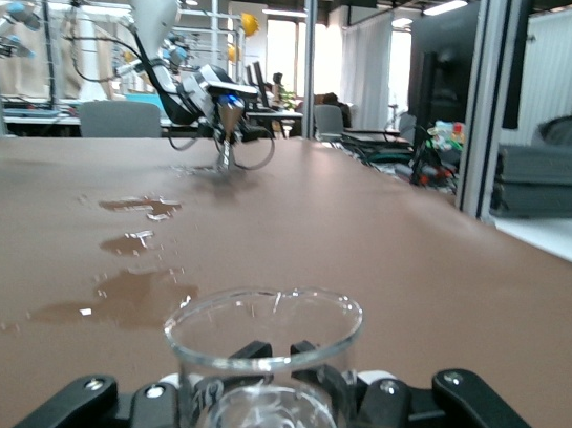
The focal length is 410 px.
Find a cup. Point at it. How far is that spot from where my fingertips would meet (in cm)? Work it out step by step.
Where the fingertips would meet: at (284, 348), depth ≈ 16.4 cm
Cup: at (268, 377), depth ≈ 10.3 cm
Ahead = object depth - fingertip depth = 10.3 - 16.4 = -6.1 cm
Right of the fingertips ≈ 0.0 cm
Down from the fingertips ≈ -1.5 cm
Distance = √(ahead² + right² + down²) = √((-6.1)² + 0.0² + (-1.5)²) = 6.3 cm
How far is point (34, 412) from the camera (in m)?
0.091
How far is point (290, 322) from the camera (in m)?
0.156
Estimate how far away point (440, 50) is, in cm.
119.1
